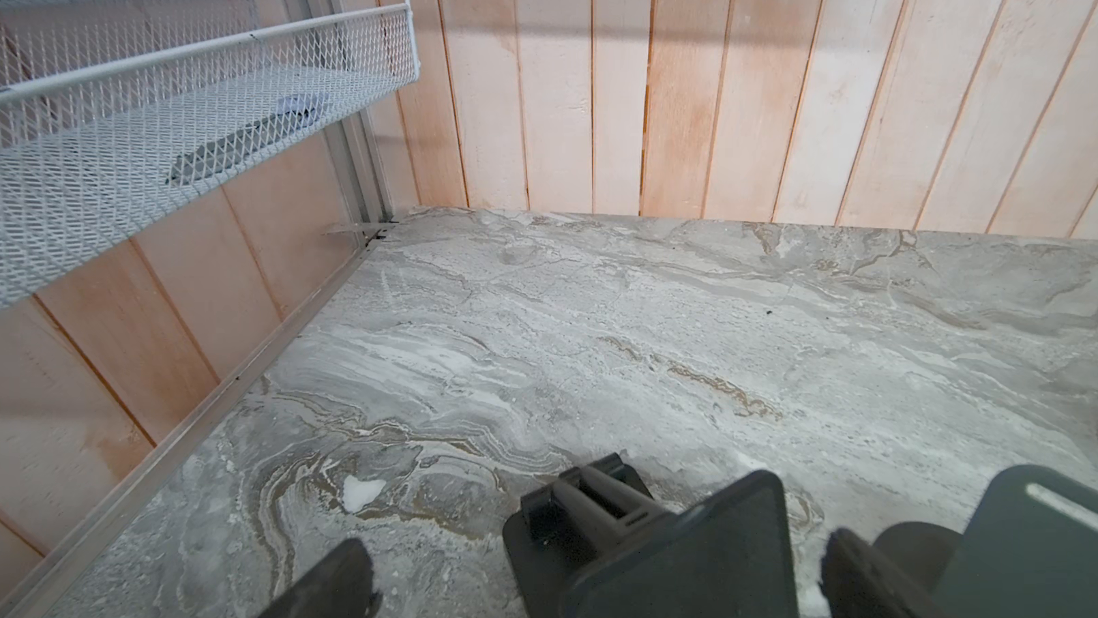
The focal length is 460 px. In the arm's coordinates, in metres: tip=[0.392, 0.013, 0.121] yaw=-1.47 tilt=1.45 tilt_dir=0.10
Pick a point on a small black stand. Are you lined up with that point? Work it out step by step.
Small black stand: at (661, 582)
Where the gripper would land if lowered vertically: (598, 587)
Offset right in the picture ≈ 0.016 m
Offset up in the picture ≈ 0.004 m
Picture right, in the arm's axes = (cos(yaw), sin(yaw)) = (cos(-1.47), sin(-1.47)) = (0.101, -0.995)
Picture up, in the arm's axes = (-sin(yaw), cos(yaw)) = (0.995, 0.101)
Move = offset right × picture right + offset up × picture up = 0.016 × (0.101, -0.995) + 0.004 × (0.995, 0.101) = (0.006, -0.016) m
Target = tip + move = (0.392, 0.013) + (0.006, -0.016) = (0.398, -0.003) m
Distance to move = √(0.006² + (-0.016)²) = 0.017 m
Lined up (within 0.02 m)? 0.017 < 0.02, so yes
